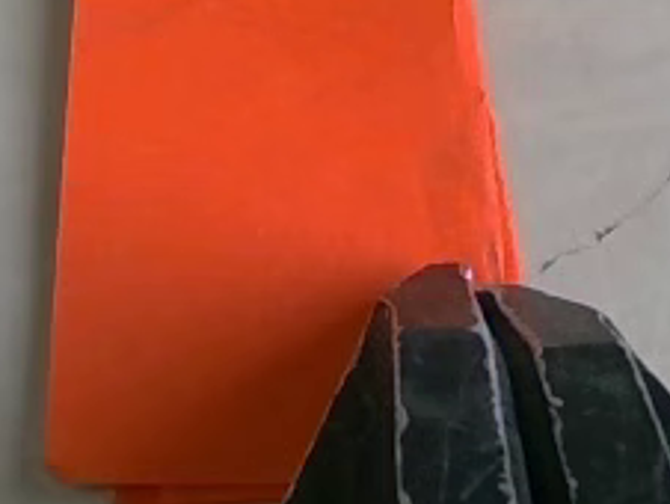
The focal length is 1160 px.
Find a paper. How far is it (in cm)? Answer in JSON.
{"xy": [277, 128], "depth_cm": 11.2}
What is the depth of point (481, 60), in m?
0.127
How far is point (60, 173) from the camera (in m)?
0.113
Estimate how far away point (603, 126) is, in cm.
12.6
